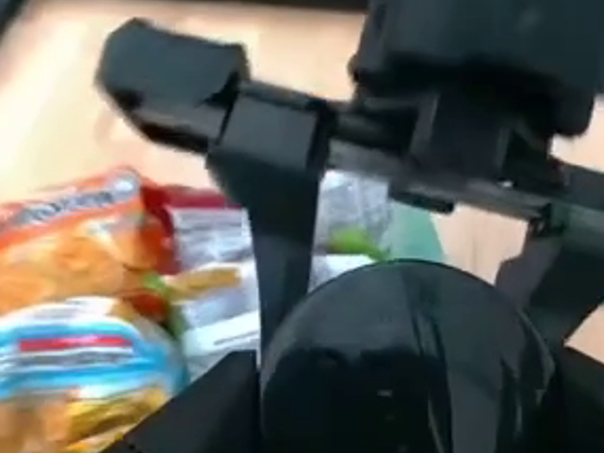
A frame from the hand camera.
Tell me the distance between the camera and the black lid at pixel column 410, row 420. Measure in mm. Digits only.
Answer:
84
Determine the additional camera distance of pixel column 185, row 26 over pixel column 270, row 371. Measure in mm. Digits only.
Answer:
460
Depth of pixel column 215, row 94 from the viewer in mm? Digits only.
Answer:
177
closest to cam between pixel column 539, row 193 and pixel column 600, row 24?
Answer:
pixel column 600, row 24
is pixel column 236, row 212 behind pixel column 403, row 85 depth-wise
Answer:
yes
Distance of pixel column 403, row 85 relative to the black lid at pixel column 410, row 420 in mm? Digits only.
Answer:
97
